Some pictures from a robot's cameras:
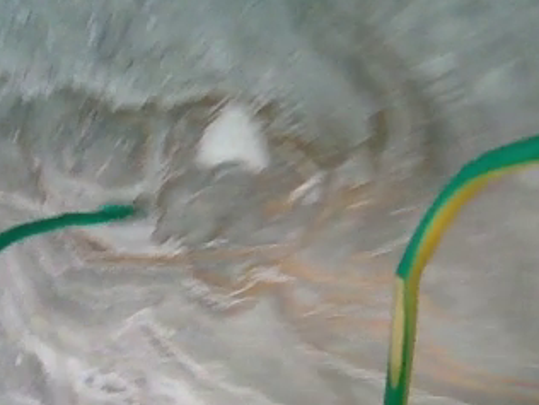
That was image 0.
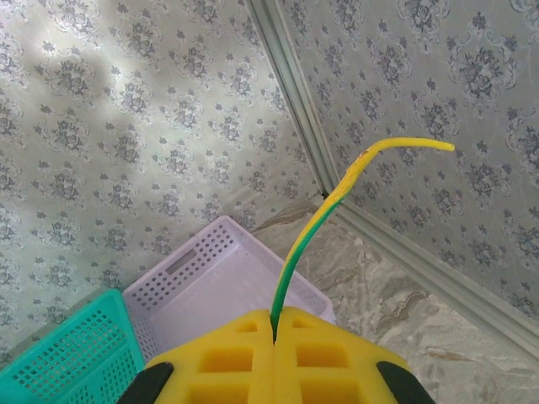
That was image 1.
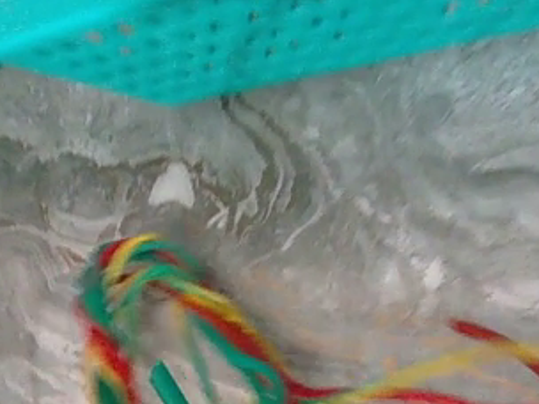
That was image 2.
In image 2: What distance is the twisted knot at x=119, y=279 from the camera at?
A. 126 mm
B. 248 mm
B
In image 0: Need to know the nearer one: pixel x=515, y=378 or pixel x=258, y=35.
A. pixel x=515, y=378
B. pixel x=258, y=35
A
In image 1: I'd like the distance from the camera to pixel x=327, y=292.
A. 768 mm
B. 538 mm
B
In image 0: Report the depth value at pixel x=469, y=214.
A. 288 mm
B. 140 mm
B
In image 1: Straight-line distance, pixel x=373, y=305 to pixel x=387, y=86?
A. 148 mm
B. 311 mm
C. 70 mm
B
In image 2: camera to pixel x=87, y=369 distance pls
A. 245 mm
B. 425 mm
A
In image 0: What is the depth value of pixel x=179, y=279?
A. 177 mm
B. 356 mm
A
